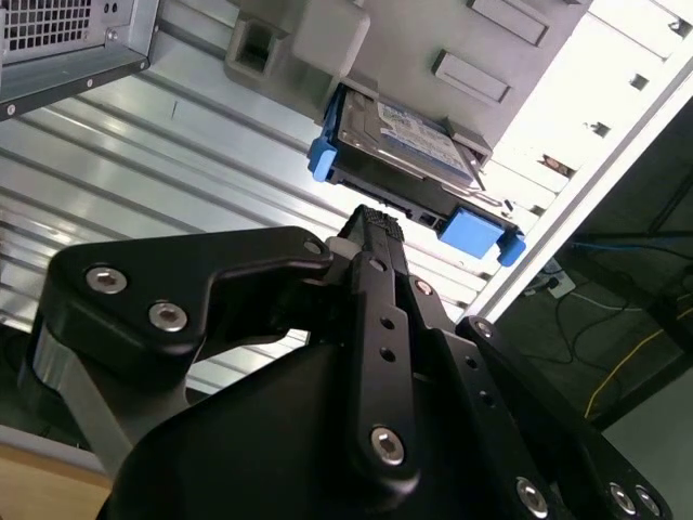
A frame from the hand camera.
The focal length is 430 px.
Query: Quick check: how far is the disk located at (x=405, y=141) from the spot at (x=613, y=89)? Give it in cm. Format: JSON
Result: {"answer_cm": 20.0}
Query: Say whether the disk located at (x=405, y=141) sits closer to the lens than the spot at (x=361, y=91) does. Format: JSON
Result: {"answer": true}
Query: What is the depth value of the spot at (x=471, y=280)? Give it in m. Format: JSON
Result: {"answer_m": 0.423}
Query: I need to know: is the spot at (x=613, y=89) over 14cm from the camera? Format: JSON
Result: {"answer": true}
